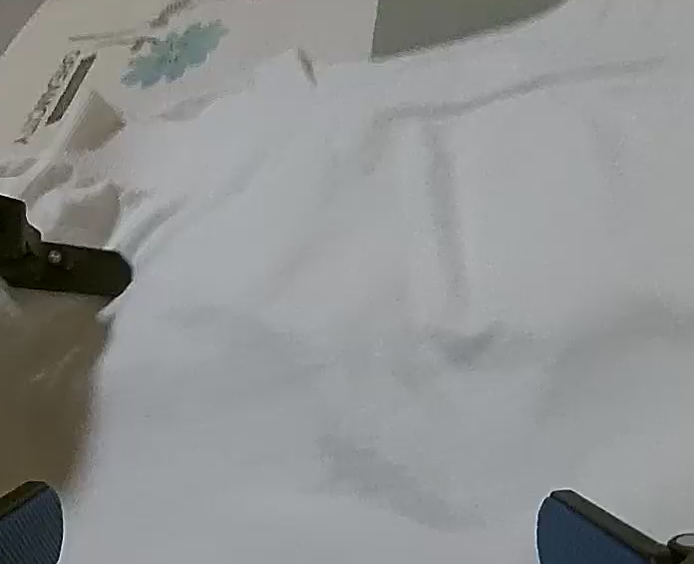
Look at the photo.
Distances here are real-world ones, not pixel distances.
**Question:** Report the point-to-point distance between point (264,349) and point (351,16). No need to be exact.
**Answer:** Looks like 21 centimeters.

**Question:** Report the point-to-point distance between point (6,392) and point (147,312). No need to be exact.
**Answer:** Looks like 7 centimeters.

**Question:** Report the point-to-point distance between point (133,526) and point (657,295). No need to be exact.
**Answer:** Looks like 16 centimeters.

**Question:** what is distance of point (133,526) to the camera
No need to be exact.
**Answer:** Point (133,526) sits about 20 centimeters away.

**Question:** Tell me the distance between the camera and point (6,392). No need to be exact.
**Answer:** Depth: 26 centimeters.

